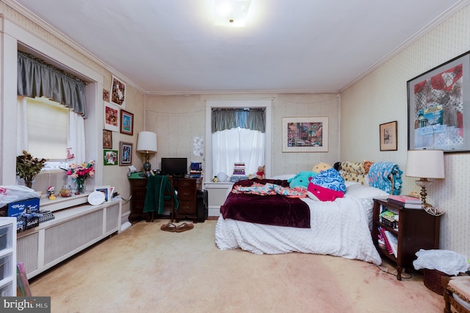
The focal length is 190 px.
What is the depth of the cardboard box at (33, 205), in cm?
176.6
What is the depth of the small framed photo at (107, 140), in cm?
305.9
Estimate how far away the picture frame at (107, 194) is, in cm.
274.2
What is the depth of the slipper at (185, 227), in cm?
312.7
